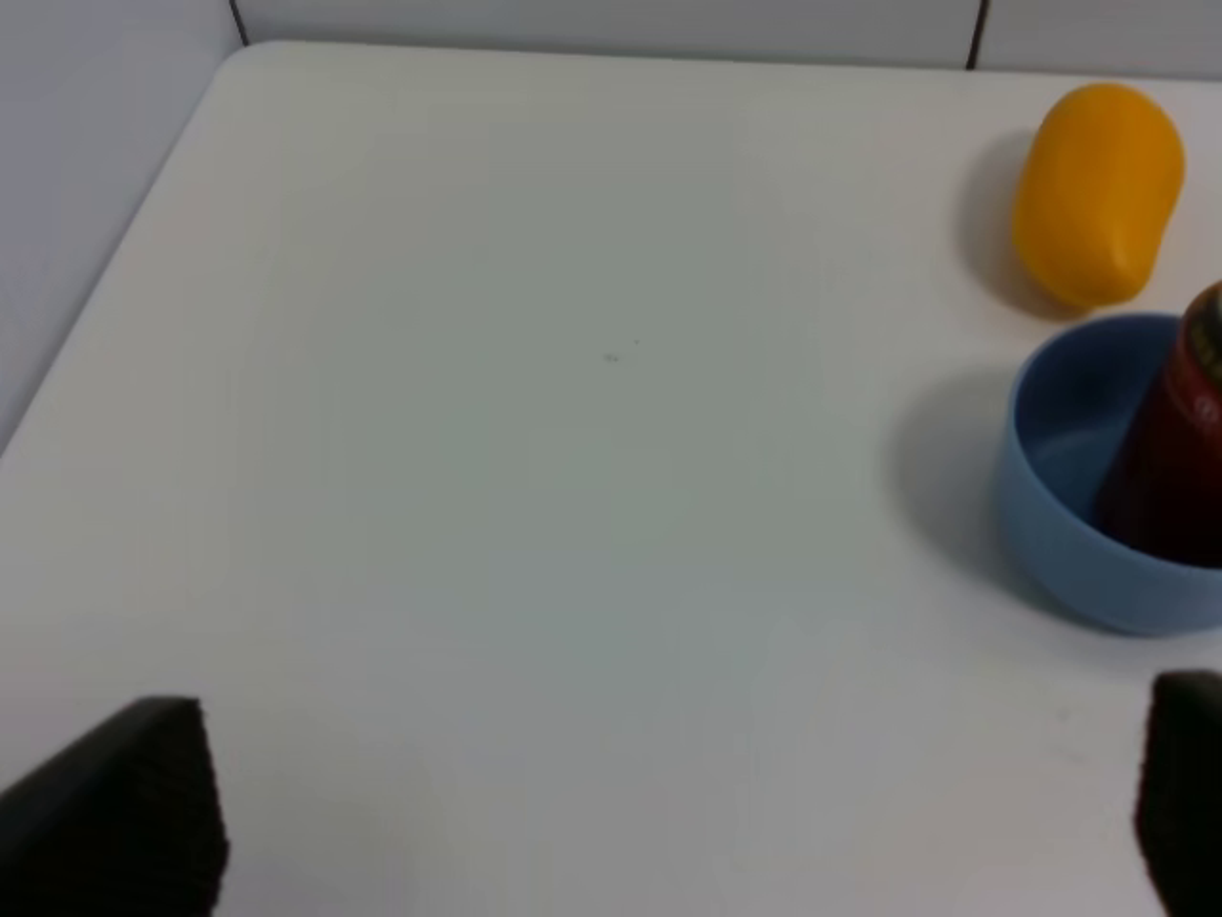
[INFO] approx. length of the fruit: 10.1 centimeters
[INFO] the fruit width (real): 6.2 centimeters
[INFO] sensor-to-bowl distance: 38.5 centimeters
